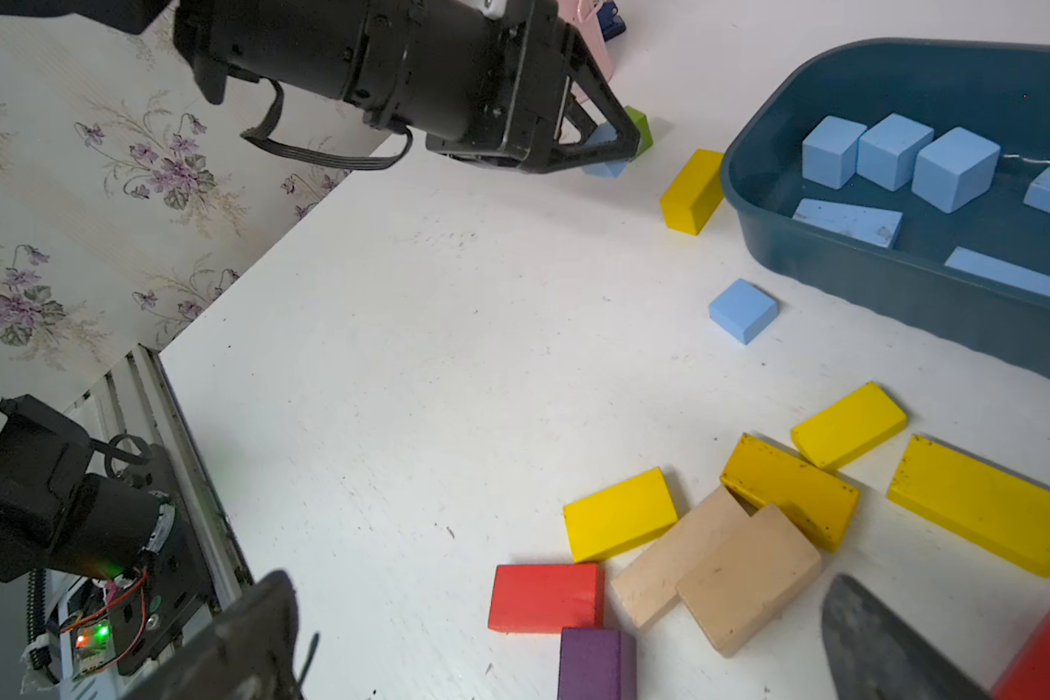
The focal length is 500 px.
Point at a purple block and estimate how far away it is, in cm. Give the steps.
Position in the image: (594, 650)
Edges: (559, 667), (635, 671)
Apparent size = √((635 - 559)² + (671 - 667)²) = 76 px
Physical size ≈ 3.5 cm
Depth = focal length × physical size / apparent size = 500 × 3.5 / 76 = 23.0 cm
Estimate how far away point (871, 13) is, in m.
0.464
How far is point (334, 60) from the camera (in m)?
0.193
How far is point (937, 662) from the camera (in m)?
0.072
